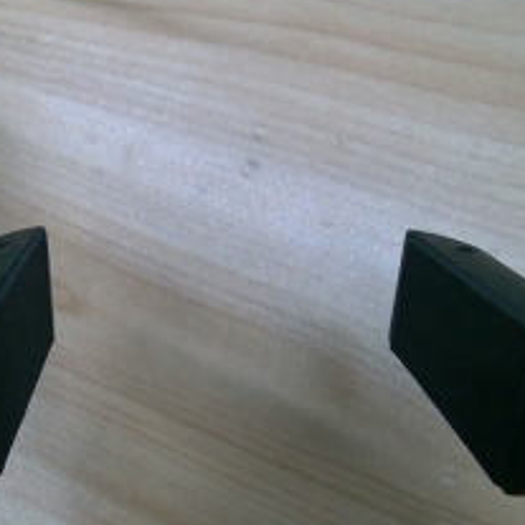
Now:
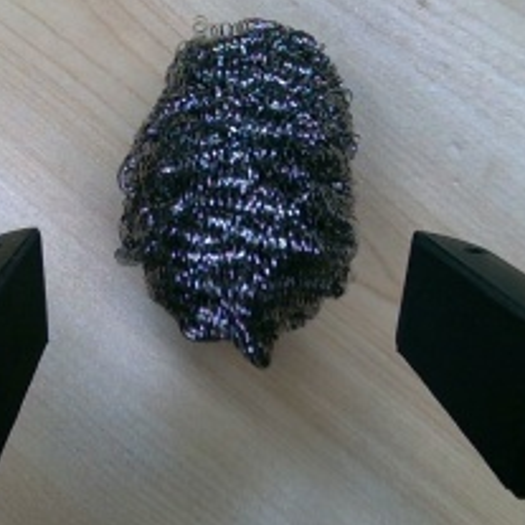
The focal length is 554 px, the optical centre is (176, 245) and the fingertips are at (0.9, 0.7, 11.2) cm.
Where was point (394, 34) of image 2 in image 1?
[11, 68]
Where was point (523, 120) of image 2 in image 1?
[146, 105]
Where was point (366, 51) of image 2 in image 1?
out of view
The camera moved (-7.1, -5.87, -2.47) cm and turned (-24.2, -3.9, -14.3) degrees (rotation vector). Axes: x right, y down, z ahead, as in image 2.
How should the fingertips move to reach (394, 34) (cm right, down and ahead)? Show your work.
Same point in image 1: (11, 68)
Lens distortion: small
Corrected for the turn = (11, 68) rotated by (24.2, 3.9, 14.3) degrees = (106, -289)
Parallax in y = -289 - 34 = -323 px
Pixels from centre = -289 - 245 = -534 px
Depth = (focal length × move down - pixels from centre × move ahead) / parallax = (554 × (-5.87) - (-534) × (-2.47)) / (-323) = (-3251.98 - 1318.98) / (-323) = -4570.96 / (-323) = 14.2 cm
Right of the camera = (x - centre x) × depth / focal length = (394 - 176) × 14.2 / 554 = 5.6 cm
Down from the camera = (y - centre y) × depth / focal length = (34 - 245) × 14.2 / 554 = -5.4 cm
From the fingertips = (right, down, depth) - fingertips = (5.6, -5.4, 14.2) - (0.9, 0.7, 11.2) = (4.7, -6.1, 3.0) cm
Would the fingertips close on that exact spot? no
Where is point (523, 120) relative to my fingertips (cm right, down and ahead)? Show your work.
Same point in image 1: (146, 105)
Lens distortion: small
Corrected for the turn = (146, 105) rotated by (24.2, 3.9, 14.3) degrees = (259, -190)
Parallax in y = -190 - 120 = -310 px
Pixels from centre = -190 - 245 = -435 px
Depth = (focal length × move down - pixels from centre × move ahead) / parallax = (554 × (-5.87) - (-435) × (-2.47)) / (-310) = (-3251.98 - 1074.45) / (-310) = -4326.43 / (-310) = 14.0 cm
Right of the camera = (x - centre x) × depth / focal length = (523 - 176) × 14.0 / 554 = 8.8 cm
Down from the camera = (y - centre y) × depth / focal length = (120 - 245) × 14.0 / 554 = -3.2 cm
From the fingertips = (right, down, depth) - fingertips = (8.8, -3.2, 14.0) - (0.9, 0.7, 11.2) = (7.9, -3.9, 2.8) cm
Would the fingertips close on that exact spot? no
